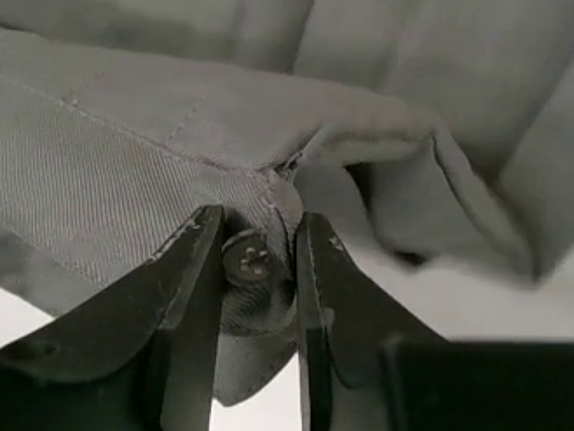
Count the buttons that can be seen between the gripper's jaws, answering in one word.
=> One
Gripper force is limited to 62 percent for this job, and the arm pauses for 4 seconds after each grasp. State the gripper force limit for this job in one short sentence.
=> The gripper force limit is 62 percent.
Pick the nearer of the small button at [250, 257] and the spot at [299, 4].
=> It looks like the small button at [250, 257] is nearer.
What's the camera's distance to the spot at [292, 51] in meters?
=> The depth is 0.301 meters.
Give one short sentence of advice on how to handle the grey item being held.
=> Grip it gently and lift slowly so the stitching and button aren't strained.
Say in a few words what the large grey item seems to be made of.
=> Woven fabric
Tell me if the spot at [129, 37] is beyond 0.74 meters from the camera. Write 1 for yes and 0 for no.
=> 0
